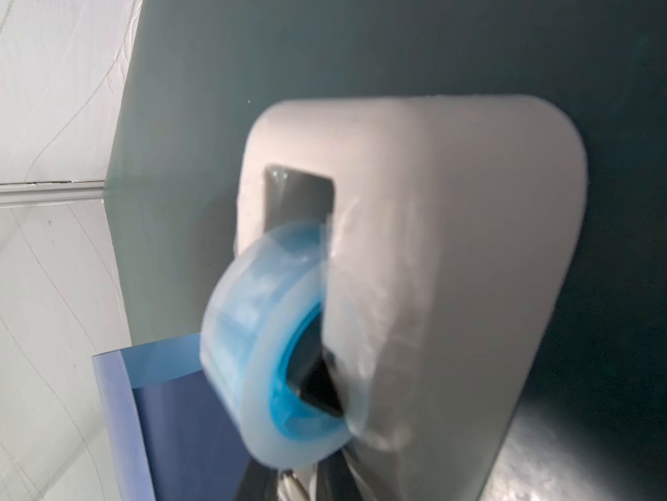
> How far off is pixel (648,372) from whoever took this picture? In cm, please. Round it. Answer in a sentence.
It's about 7 cm away.
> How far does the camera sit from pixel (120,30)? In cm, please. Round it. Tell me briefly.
Around 32 cm.
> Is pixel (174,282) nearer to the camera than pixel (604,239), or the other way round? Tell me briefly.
Pixel (604,239).
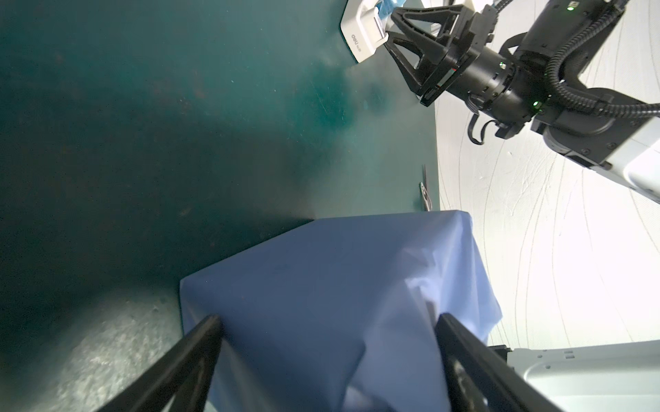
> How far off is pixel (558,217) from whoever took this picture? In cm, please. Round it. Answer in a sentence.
It's about 51 cm away.
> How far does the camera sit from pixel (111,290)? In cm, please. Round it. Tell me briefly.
Around 11 cm.
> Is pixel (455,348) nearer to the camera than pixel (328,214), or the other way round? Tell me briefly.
Pixel (455,348).
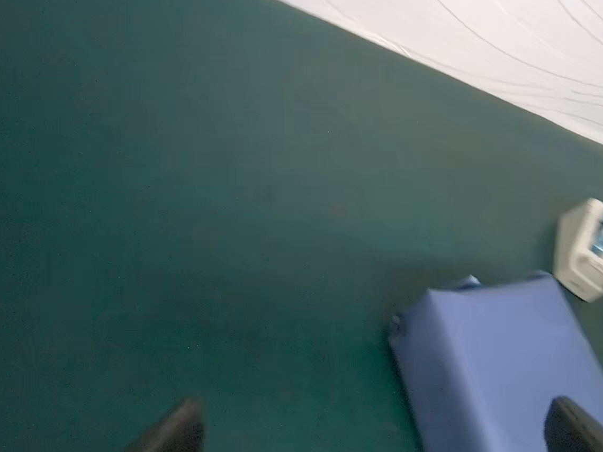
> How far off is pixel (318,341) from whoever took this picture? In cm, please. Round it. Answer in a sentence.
It's about 28 cm away.
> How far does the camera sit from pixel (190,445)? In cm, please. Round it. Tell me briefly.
Around 10 cm.
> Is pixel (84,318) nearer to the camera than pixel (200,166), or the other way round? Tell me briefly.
Pixel (84,318).
